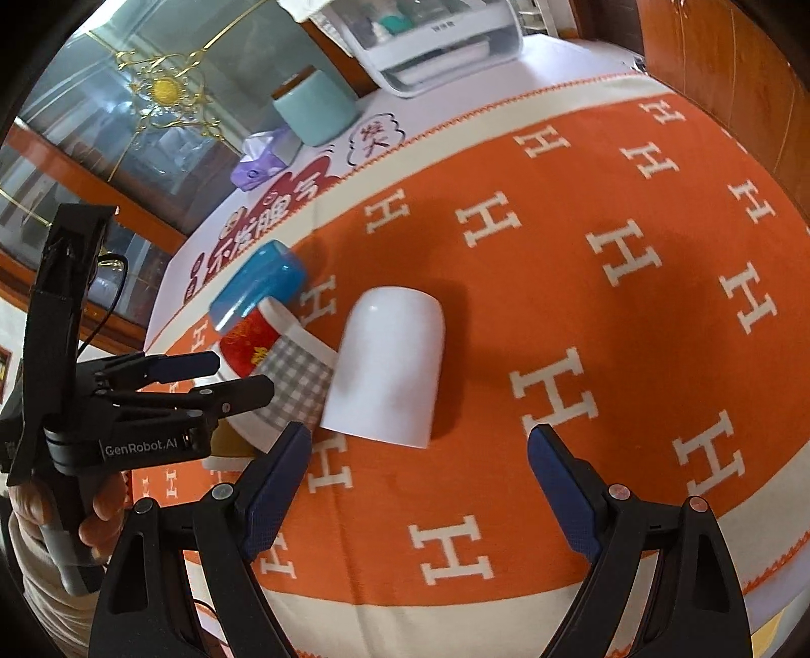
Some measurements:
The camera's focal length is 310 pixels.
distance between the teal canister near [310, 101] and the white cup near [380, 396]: 48.6 centimeters
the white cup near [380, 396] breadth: 6.2 centimeters
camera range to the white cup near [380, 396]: 16.3 centimeters
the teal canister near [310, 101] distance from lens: 35.7 centimeters
